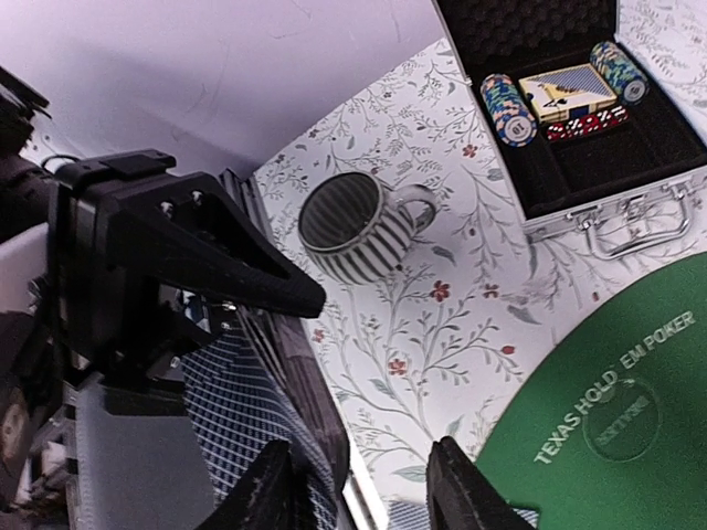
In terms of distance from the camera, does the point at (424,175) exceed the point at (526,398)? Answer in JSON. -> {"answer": true}
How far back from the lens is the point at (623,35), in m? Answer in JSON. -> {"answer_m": 0.343}
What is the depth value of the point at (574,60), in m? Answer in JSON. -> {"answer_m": 0.327}
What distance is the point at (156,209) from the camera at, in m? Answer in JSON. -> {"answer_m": 0.108}
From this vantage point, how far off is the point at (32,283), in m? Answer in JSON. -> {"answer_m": 0.101}
